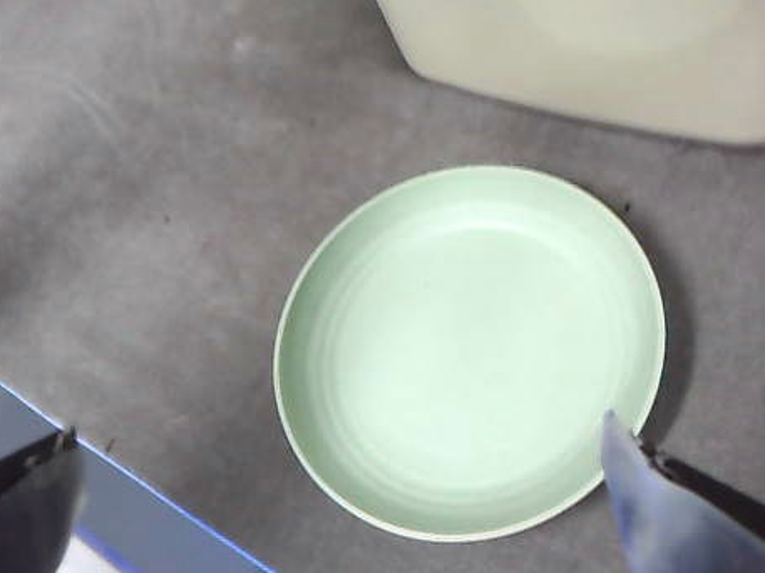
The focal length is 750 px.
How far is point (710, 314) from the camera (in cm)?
36.1
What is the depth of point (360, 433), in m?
0.40
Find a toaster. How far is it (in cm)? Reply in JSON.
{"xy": [606, 4], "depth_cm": 31.9}
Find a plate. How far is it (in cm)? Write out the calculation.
Position in the image: (472, 347)
Endpoints: (273, 354), (663, 354)
Size in the image = 663 - 273 = 390 px
Physical size ≈ 19.6 cm
Distance = focal length * physical size / size in the image = 750 * 19.6 / 390 = 37.7 cm
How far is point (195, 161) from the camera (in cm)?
53.4
